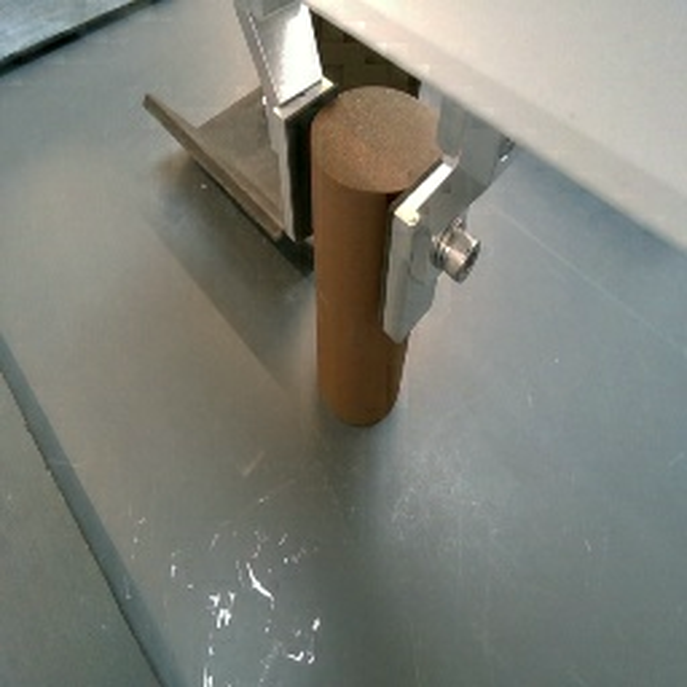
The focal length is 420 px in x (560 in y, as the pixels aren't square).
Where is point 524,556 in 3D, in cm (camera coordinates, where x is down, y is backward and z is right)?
(6.5, -17.0, 7.7)

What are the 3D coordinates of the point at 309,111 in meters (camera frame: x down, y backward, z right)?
(-0.054, -0.130, -0.008)

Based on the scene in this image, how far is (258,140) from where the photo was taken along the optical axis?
273mm

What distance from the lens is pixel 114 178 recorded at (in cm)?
26.5

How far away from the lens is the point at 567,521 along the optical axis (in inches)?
6.93

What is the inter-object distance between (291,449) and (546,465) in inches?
4.51

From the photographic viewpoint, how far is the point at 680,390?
0.671 feet

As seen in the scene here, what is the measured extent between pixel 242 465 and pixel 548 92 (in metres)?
0.157

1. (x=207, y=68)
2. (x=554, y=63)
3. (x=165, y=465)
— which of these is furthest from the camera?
(x=207, y=68)

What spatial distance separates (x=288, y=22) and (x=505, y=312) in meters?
0.158

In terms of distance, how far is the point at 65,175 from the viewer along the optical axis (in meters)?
0.266

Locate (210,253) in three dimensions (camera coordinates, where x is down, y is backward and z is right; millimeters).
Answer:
(-38, -238, -71)

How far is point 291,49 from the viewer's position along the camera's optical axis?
0.123m

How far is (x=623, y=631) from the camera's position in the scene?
158 millimetres

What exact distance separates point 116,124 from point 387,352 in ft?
0.801

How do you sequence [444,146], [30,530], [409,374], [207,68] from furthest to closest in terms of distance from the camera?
[207,68] > [409,374] > [30,530] > [444,146]

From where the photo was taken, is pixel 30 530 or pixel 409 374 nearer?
pixel 30 530

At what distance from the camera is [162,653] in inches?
6.03

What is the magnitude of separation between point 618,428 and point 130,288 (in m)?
0.253

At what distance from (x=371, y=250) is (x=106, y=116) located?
0.850 feet

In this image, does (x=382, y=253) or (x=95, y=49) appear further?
(x=95, y=49)

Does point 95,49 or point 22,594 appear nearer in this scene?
point 22,594

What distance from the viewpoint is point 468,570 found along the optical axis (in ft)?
0.549
